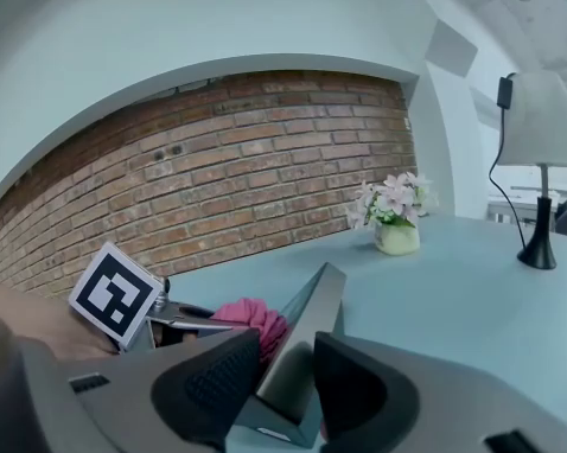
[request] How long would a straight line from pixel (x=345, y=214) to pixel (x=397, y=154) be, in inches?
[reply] 16.0 inches
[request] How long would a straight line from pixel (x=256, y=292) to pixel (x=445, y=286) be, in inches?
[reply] 14.7 inches
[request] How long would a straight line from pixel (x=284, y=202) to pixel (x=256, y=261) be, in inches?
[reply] 9.4 inches
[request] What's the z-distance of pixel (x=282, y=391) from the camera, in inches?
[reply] 3.2 inches
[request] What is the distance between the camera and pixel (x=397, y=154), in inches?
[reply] 28.6 inches
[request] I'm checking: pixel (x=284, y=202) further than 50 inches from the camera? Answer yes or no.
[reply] No
